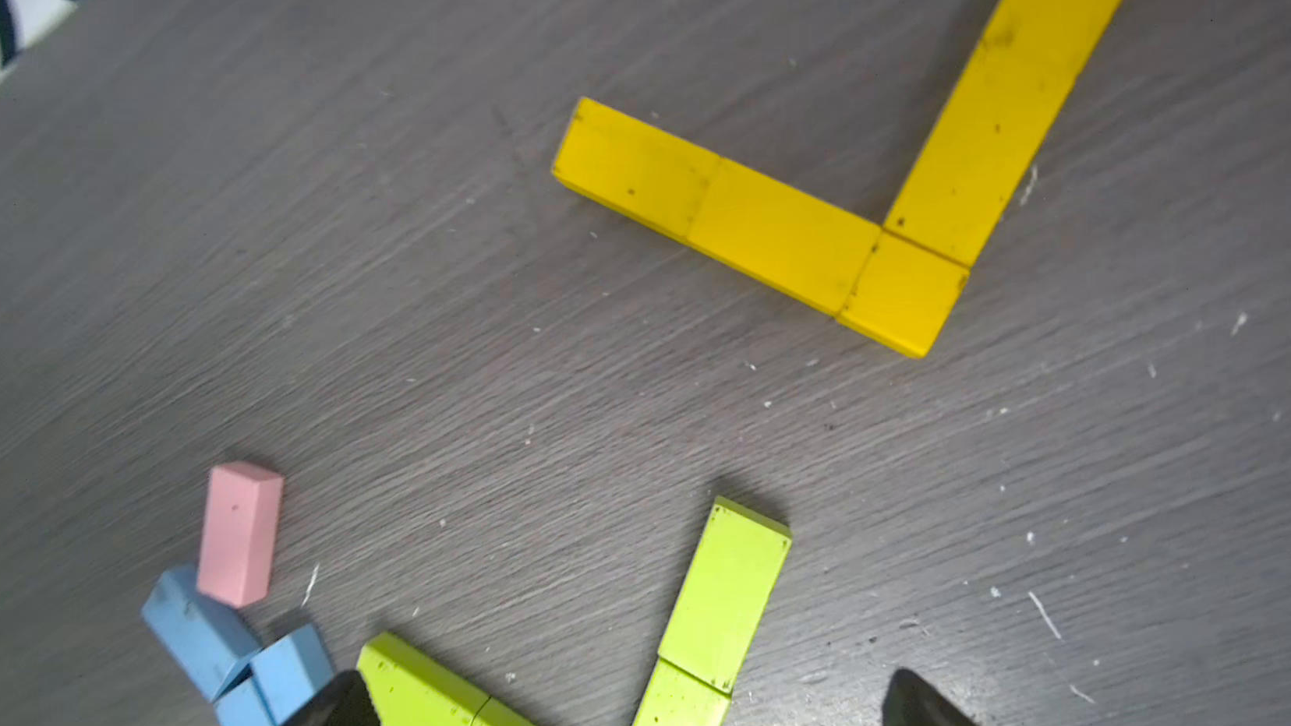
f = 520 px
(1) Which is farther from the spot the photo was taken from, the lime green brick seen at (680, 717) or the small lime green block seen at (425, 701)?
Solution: The small lime green block is further away.
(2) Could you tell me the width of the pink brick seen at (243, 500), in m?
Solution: 0.034 meters or so.
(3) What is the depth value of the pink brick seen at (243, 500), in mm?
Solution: It's roughly 256 millimeters from the lens.
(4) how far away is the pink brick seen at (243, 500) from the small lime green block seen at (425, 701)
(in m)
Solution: I get 0.128 meters.
